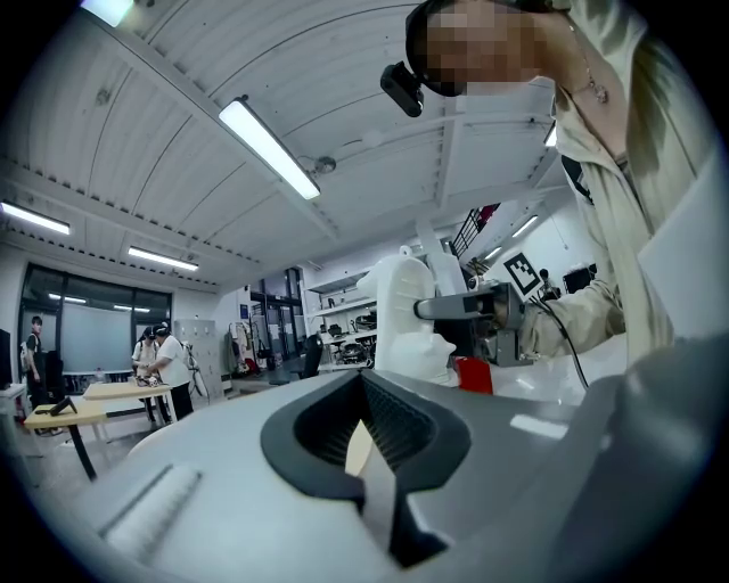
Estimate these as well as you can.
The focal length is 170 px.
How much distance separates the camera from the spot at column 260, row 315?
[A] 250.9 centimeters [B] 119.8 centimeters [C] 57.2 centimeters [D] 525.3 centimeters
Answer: D
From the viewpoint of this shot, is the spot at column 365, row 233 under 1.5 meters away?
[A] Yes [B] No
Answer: B
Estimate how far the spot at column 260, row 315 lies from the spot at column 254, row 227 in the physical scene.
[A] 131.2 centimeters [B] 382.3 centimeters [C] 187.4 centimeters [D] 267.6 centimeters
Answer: B
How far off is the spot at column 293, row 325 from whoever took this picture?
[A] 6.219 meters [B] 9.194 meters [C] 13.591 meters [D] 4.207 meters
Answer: A
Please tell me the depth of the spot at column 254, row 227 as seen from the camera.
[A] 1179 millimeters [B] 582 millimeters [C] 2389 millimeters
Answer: C
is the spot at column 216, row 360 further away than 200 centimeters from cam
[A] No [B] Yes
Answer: B
